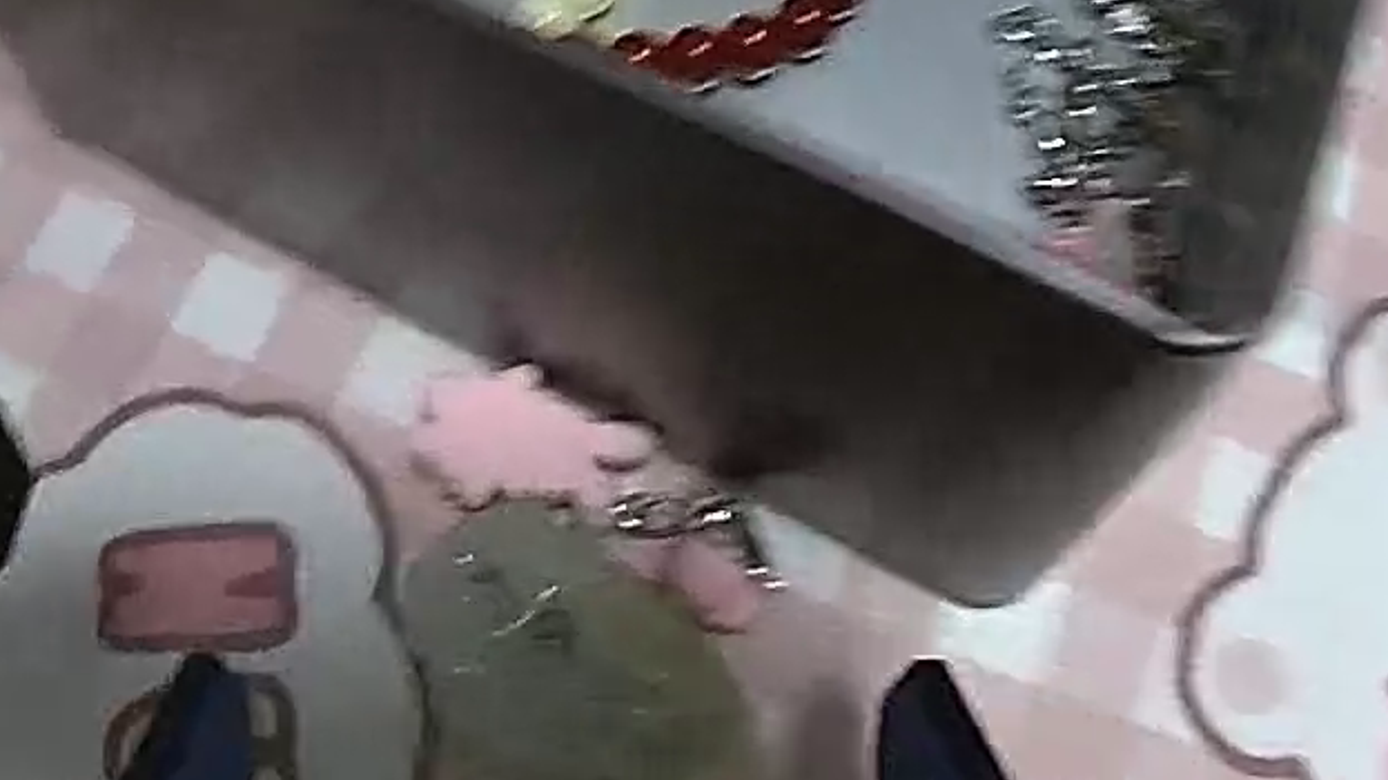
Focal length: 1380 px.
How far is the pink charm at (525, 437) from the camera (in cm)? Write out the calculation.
Actual size: about 2.7 cm
Opposite edges: (413, 436), (653, 440)
Size in the image = sqrt((653 - 413)^2 + (440 - 436)^2) = 240 px
Distance from the camera = focal length * actual size / size in the image = 1380 * 2.7 / 240 = 15.5 cm
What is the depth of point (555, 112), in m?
0.10
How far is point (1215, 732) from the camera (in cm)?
13.4
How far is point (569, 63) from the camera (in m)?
0.10
